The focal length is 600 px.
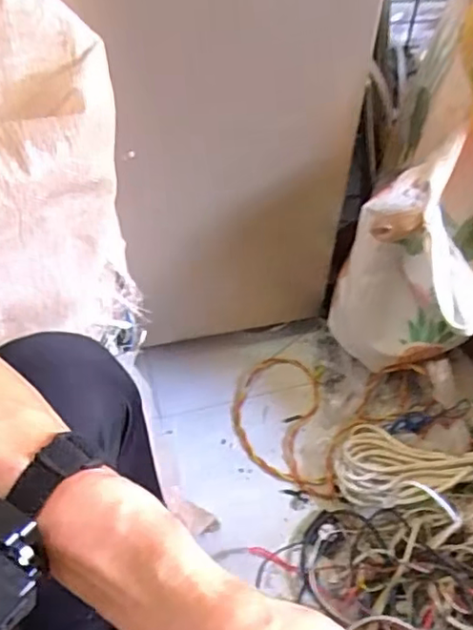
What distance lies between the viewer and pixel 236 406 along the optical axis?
35.89 inches

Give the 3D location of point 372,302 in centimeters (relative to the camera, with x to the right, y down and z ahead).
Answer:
(18.3, -1.1, 78.9)

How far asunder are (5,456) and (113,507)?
0.06 metres

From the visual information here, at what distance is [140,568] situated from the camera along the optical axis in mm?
269

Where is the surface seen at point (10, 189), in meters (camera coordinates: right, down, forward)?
(-0.135, -0.072, 0.382)

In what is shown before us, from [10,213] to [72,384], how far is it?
122mm

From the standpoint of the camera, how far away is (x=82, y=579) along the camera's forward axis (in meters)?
0.28

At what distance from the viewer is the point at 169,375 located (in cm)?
94.2

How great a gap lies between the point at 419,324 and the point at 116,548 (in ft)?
1.91

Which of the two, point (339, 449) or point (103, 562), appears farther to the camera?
point (339, 449)

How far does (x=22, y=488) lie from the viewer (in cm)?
28.8

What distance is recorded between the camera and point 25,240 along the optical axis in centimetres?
44.6

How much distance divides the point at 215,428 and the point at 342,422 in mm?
192

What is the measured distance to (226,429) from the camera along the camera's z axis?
0.89 m

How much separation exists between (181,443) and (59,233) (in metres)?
0.48

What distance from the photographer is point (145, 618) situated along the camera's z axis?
0.860 feet

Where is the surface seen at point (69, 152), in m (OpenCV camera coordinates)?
(-0.102, -0.097, 0.393)

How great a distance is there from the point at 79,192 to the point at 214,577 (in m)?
0.30

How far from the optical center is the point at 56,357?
431 millimetres
